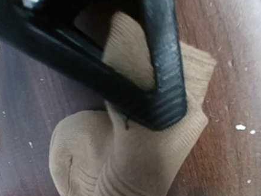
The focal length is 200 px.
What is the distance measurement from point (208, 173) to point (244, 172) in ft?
0.07

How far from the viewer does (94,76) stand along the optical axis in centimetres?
6.6

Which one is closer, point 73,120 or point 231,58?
point 231,58

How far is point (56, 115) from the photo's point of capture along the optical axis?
0.463 feet

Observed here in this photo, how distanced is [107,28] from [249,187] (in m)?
0.12

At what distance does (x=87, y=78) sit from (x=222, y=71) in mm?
66

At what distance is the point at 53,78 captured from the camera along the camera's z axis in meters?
0.14

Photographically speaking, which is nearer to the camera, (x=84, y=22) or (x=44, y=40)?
(x=44, y=40)

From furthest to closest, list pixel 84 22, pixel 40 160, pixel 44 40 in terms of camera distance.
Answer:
pixel 40 160 > pixel 84 22 > pixel 44 40

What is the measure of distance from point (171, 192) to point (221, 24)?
99mm

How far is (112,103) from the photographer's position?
7.1cm

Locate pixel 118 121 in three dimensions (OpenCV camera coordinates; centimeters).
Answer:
(-0.5, 0.9, 7.8)

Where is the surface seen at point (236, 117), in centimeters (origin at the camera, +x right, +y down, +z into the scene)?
(5.3, 1.0, 9.2)

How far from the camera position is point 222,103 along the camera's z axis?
94 millimetres

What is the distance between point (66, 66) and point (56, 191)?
0.447 ft

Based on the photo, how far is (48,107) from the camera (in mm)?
143

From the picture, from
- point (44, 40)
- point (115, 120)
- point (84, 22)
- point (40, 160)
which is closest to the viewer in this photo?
point (44, 40)

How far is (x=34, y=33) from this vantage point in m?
0.06

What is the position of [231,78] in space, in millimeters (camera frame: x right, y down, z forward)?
(50, -10, 91)

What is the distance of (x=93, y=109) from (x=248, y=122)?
0.09 meters

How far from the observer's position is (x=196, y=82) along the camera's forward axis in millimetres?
74

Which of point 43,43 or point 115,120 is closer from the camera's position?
point 43,43

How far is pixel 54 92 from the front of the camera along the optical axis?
0.14 meters
